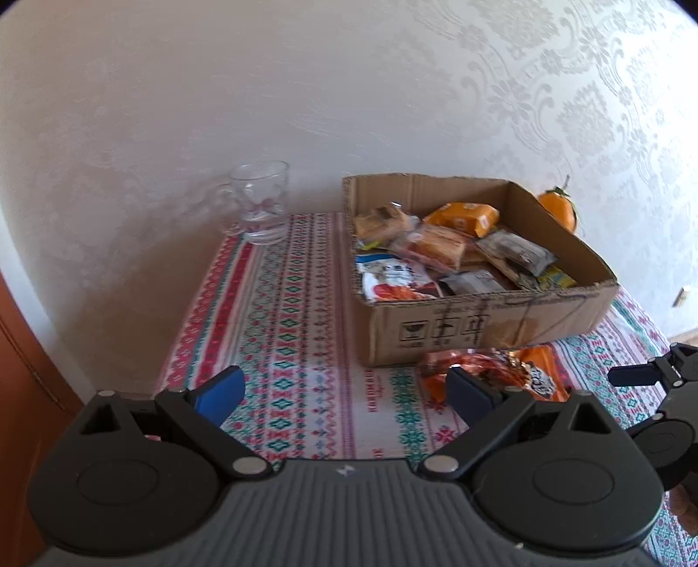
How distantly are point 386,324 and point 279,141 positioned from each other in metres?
0.325

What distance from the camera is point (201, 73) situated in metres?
0.338

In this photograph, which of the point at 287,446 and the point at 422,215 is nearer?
the point at 287,446

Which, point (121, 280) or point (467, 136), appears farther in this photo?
point (121, 280)

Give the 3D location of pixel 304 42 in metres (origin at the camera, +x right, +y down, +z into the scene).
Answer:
(-0.054, -0.328, 0.332)

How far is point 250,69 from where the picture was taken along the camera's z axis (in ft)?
1.137

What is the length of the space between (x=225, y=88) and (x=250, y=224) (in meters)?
0.200

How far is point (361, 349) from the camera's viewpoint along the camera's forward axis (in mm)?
250

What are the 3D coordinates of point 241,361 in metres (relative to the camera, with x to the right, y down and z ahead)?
(-0.088, 0.059, 0.263)

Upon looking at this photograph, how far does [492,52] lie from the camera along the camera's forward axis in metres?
0.340

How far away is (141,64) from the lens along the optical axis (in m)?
0.309

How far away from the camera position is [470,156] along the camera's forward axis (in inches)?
17.41

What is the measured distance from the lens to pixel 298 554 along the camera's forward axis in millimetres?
38

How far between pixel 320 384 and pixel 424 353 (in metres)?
0.084

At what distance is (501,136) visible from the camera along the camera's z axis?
42.3 centimetres

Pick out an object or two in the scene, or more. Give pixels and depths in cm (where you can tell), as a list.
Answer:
- clear glass mug [261,205]
- round orange fruit [559,206]: 39.5 cm
- open brown cardboard box [480,323]: 23.1 cm

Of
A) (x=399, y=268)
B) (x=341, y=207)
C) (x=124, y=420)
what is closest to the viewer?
(x=124, y=420)

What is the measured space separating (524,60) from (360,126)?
0.287m
